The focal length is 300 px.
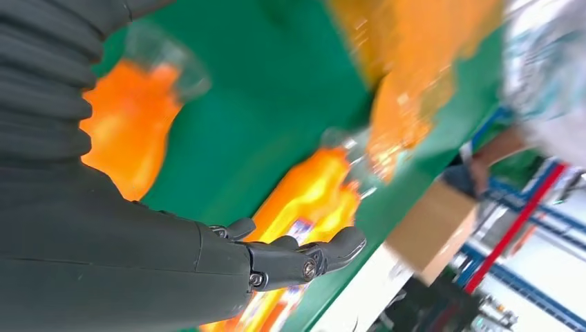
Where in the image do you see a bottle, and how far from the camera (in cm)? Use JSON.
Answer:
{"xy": [305, 200], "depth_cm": 37.0}

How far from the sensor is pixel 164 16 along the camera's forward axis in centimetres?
23.0

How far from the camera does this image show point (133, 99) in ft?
0.657

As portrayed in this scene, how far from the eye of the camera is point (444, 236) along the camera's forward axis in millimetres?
756

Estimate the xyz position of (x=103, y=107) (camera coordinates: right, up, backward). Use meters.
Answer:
(-0.123, 0.041, -0.193)

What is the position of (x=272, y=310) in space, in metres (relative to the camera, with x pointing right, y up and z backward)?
(-0.029, -0.212, -0.447)

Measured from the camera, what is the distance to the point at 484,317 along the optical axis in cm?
353.7

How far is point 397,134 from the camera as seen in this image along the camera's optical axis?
517mm

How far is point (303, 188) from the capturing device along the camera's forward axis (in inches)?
14.53

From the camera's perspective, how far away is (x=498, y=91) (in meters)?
0.767

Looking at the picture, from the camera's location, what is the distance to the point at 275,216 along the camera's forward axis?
36.8cm
